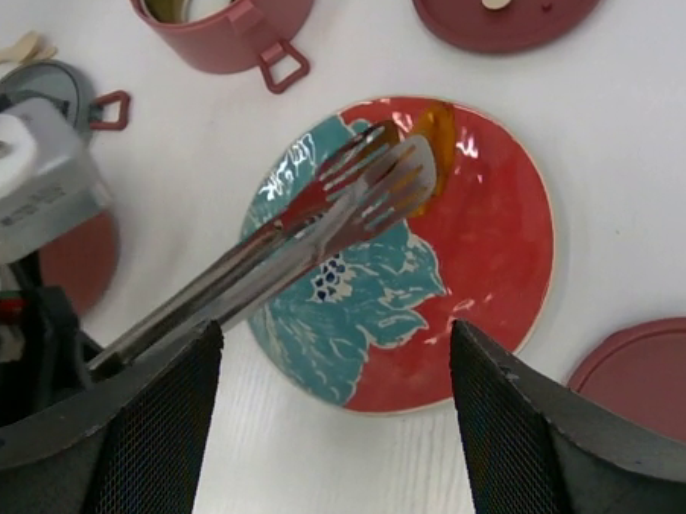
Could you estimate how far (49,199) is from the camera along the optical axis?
17.5cm

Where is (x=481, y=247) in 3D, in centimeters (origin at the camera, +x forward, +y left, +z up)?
(37.6, -8.7, 0.6)

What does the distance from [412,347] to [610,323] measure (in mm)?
118

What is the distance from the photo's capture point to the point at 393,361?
0.376 meters

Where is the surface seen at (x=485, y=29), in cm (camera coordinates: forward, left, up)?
(42.7, -10.4, 16.5)

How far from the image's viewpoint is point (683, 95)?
37.2cm

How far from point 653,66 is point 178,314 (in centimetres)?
33.6

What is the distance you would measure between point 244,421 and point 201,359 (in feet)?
0.989

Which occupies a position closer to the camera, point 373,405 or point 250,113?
point 373,405

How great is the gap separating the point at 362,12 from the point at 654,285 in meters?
0.299

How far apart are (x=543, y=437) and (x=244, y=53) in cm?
45.4

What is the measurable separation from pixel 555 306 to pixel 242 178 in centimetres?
25.2

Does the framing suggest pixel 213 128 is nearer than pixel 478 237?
No

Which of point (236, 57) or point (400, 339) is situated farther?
point (236, 57)

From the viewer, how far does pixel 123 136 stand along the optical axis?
0.527 metres

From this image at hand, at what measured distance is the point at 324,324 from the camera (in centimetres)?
39.9

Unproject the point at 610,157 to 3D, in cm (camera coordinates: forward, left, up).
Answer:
(37.8, -17.1, 6.4)

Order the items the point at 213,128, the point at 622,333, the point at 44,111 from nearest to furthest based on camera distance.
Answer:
the point at 44,111
the point at 622,333
the point at 213,128

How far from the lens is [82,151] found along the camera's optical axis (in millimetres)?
178

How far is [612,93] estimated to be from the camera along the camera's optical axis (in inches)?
15.28

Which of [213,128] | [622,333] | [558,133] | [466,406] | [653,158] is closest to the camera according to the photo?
[466,406]

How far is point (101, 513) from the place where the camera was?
76 millimetres

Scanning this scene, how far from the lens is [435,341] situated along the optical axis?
37.2 centimetres
